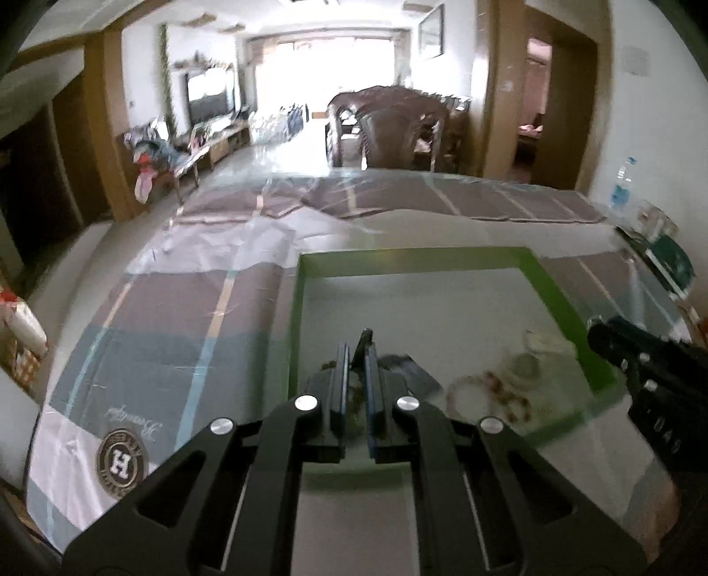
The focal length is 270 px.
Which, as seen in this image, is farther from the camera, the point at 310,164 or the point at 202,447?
the point at 310,164

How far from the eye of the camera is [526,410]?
0.660ft

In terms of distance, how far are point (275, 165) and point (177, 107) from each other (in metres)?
1.781

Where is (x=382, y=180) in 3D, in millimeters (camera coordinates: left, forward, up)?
(-67, 615, 240)

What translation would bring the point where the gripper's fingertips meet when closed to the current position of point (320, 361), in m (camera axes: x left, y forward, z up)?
(0.032, 0.120, -0.042)

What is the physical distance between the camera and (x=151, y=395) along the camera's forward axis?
0.692 ft

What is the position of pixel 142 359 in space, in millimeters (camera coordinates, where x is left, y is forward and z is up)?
(253, 242, -93)

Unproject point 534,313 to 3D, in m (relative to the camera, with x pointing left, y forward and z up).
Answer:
(-0.203, 0.256, -0.036)

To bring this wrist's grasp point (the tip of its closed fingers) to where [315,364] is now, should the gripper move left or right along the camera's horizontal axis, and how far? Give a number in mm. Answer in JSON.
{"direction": "left", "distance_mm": 36}

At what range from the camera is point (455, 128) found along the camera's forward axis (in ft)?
6.981

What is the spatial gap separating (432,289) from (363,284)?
0.255 feet

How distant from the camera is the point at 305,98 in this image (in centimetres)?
448.6

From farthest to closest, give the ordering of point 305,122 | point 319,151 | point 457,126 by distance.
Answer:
1. point 305,122
2. point 319,151
3. point 457,126

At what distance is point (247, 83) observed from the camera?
4081mm

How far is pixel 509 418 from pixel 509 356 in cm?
6.5

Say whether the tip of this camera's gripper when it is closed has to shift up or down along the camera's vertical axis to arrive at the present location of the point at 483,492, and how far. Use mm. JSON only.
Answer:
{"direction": "down", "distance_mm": 20}

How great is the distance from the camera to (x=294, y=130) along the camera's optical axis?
4.164 meters

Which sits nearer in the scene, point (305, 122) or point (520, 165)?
point (520, 165)

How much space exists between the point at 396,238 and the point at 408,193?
0.677 feet

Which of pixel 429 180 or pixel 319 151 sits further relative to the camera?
pixel 319 151

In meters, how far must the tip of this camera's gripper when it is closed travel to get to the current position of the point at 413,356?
0.142

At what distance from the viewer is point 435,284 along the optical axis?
0.295m

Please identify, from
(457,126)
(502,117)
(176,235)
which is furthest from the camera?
(457,126)

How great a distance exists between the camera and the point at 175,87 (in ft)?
7.691

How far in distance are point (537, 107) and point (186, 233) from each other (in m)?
6.425

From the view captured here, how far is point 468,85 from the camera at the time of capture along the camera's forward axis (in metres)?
1.999

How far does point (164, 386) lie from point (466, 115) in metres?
2.716
